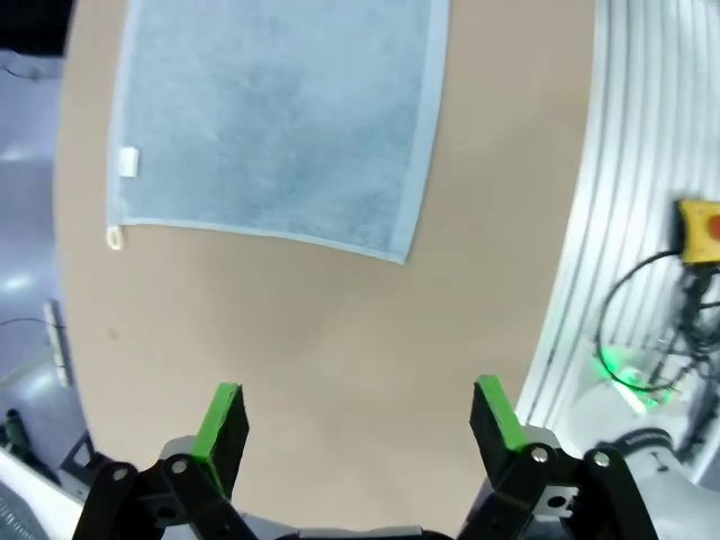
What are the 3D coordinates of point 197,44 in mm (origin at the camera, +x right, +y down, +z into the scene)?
(-163, -236, 344)

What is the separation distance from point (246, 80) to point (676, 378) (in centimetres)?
65.4

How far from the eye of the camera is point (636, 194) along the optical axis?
0.443 metres

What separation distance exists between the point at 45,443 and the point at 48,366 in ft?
2.694

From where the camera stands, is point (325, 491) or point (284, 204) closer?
point (284, 204)

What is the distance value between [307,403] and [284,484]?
15.1 centimetres

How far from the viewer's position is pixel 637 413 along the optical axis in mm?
427

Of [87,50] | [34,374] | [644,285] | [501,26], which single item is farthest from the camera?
[34,374]

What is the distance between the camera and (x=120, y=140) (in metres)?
0.386

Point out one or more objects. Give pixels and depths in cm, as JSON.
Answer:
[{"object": "towel", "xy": [276, 113], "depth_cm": 35.5}]

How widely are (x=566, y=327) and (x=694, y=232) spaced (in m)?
0.224

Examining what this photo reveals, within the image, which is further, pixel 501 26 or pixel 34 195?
pixel 34 195

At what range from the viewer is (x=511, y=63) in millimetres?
309

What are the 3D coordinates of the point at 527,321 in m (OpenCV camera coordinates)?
(0.165, 0.042, 0.374)

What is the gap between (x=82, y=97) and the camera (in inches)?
14.96

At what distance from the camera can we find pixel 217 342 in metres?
0.439

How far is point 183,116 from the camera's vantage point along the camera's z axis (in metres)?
0.368

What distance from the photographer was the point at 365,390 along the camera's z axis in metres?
0.426
